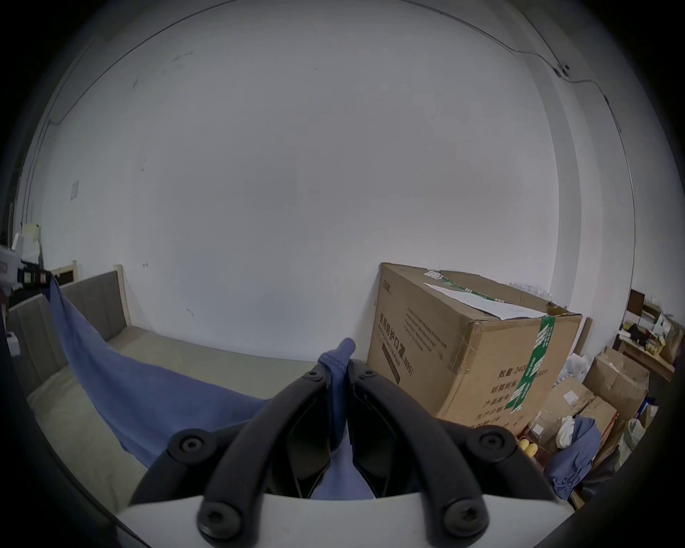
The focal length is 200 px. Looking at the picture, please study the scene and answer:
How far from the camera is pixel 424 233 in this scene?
2.793 ft

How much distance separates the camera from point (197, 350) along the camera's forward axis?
798 mm

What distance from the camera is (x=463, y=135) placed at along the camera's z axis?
0.757 meters

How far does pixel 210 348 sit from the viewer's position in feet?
2.809

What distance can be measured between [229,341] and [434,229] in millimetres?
1126

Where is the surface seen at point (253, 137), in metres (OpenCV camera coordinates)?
(-0.396, -0.611, 0.715)

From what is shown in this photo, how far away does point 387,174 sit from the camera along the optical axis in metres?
0.790

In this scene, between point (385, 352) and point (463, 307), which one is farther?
point (385, 352)

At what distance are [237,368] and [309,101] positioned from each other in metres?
1.243

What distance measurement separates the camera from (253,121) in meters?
0.696

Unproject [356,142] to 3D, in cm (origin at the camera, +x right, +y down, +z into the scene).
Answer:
(6.1, -56.7, 75.3)

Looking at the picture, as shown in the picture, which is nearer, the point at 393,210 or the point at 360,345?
the point at 393,210

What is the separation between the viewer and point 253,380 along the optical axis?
2.328ft

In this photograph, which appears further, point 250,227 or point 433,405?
point 250,227

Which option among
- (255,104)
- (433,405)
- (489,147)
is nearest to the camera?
(433,405)

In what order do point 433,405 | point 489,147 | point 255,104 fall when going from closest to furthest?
point 433,405 → point 255,104 → point 489,147

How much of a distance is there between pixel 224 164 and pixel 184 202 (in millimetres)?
275

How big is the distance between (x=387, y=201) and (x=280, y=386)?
34.65 inches

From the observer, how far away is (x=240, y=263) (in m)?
0.822

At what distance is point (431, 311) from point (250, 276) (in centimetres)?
73.8

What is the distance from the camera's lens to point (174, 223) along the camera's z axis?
756mm

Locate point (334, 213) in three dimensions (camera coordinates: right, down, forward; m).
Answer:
(-0.033, -0.252, 0.812)

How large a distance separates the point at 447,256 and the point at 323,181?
66.0cm
